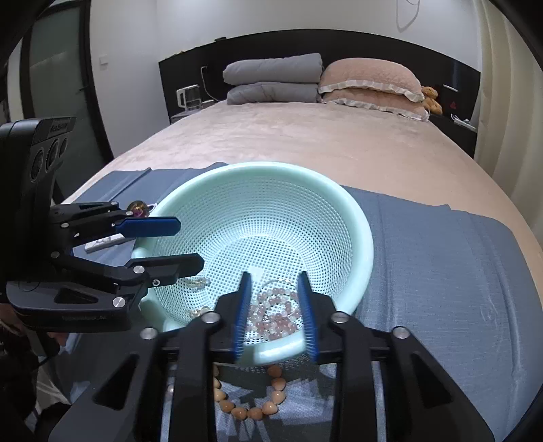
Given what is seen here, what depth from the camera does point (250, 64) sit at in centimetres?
102.6

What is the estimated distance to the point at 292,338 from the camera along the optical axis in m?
0.10

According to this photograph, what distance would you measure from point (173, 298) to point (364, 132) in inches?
26.98

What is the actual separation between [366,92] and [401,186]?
101.8 centimetres

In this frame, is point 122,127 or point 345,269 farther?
point 122,127

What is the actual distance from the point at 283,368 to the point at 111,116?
206.8cm

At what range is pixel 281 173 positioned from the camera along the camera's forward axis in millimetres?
231

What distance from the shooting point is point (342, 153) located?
1.481 feet

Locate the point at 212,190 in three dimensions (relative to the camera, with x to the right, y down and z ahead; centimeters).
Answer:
(-6.8, -4.4, 23.6)

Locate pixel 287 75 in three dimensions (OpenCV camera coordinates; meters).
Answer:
(0.103, -0.915, 1.019)

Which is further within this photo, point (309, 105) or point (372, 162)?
point (309, 105)

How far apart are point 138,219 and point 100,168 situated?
1.83m

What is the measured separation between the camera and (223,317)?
8.1cm

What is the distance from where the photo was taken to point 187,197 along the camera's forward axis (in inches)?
8.60

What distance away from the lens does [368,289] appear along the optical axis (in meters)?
0.20

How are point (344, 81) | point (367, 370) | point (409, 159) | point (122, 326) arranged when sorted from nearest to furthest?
point (367, 370) → point (122, 326) → point (409, 159) → point (344, 81)

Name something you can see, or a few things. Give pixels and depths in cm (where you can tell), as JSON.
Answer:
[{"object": "peach bead bracelet", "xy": [253, 411]}, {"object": "blue-grey cloth", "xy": [441, 272], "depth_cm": 19.2}]

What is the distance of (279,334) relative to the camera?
170 mm
